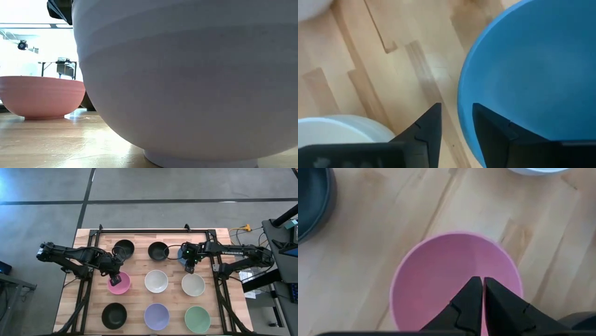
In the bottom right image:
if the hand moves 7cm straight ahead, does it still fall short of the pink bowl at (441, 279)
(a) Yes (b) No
(a) Yes
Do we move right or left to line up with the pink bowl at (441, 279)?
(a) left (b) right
(a) left
